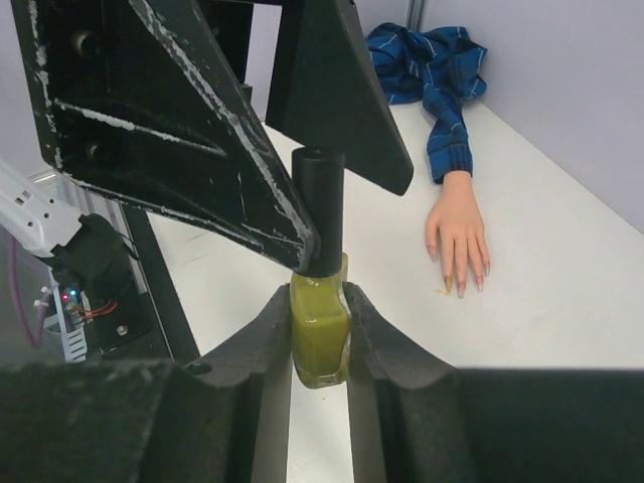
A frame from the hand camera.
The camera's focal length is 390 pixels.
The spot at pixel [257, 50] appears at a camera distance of 77 centimetres.
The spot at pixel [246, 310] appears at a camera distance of 57 centimetres.
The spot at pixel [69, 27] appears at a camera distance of 10 centimetres.
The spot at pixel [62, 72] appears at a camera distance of 10 centimetres.
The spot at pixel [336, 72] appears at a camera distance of 16 centimetres.
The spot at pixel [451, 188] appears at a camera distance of 64 centimetres.
